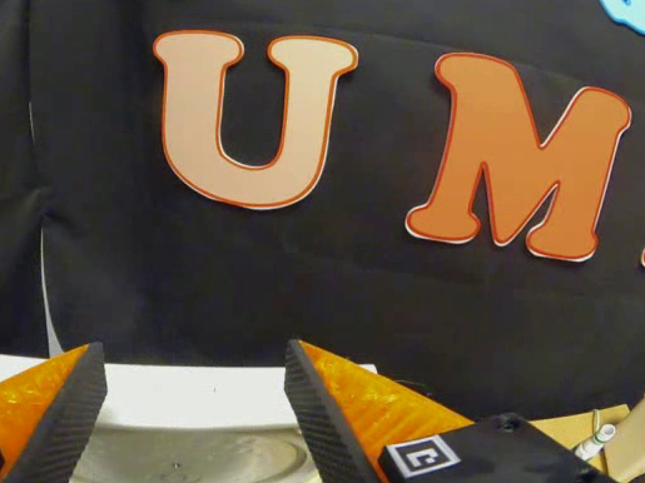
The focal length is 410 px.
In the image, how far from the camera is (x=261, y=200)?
0.626 meters

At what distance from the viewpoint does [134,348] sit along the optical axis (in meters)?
0.814

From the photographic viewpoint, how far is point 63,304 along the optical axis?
78.8 cm

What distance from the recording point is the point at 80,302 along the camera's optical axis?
2.562 ft

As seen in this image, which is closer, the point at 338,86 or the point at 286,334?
the point at 338,86

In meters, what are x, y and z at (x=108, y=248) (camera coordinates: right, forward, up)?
(-0.427, 0.727, -0.025)

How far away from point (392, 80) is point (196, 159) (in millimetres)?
345

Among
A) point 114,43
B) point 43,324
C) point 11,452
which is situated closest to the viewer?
point 11,452

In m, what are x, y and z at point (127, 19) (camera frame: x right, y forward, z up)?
(-0.331, 0.562, 0.464)

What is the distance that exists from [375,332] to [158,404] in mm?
535

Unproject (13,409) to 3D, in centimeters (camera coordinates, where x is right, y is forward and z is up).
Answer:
(-8.1, 8.1, -6.1)

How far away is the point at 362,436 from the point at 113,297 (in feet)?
2.664

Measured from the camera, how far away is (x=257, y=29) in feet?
1.748

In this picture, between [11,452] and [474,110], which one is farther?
[474,110]

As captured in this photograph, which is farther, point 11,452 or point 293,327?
point 293,327

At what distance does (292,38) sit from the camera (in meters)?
0.531

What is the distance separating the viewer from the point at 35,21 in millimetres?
518

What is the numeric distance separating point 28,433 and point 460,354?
70.6cm

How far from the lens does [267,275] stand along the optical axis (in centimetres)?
67.7

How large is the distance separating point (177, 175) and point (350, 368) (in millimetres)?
588

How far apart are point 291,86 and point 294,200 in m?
0.198

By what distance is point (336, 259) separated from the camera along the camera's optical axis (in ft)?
2.112

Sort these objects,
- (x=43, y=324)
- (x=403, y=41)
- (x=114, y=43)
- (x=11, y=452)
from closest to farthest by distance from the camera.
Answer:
1. (x=11, y=452)
2. (x=403, y=41)
3. (x=114, y=43)
4. (x=43, y=324)
